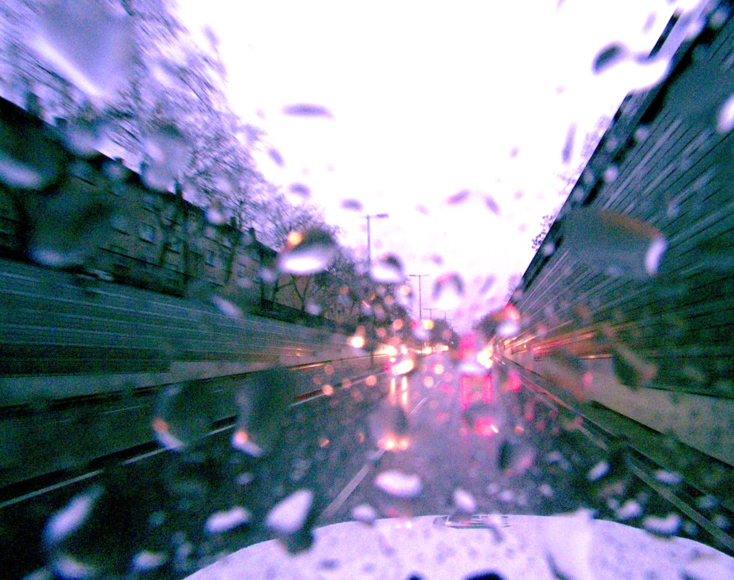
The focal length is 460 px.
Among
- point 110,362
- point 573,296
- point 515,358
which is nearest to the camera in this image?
point 573,296

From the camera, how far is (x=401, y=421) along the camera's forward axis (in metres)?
9.16

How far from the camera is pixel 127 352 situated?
69.1 ft

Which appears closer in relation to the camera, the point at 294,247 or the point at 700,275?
the point at 700,275

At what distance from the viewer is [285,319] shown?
36412 millimetres

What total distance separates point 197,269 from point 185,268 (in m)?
2.04

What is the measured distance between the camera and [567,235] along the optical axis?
491 inches

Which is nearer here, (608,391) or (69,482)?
(69,482)

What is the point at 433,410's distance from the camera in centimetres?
1051

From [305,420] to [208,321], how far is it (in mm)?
18499

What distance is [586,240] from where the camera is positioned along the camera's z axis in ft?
33.7

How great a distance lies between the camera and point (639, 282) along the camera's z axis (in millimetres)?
6948

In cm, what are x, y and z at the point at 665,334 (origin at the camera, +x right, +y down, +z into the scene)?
(429, 60, 590)

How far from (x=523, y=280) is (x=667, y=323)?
20.4 m

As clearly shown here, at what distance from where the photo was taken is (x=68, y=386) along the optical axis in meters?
18.1

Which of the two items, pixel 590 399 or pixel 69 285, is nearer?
pixel 590 399

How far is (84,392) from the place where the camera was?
18738mm

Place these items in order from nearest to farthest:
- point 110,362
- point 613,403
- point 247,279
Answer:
point 613,403
point 110,362
point 247,279

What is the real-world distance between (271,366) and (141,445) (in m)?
26.6

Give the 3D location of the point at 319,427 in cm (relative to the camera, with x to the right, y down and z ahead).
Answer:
(-85, 260, 897)

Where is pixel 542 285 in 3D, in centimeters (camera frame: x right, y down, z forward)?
(687, -24, 1715)

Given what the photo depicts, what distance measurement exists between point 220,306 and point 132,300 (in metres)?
6.43

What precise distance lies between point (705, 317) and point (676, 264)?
103cm
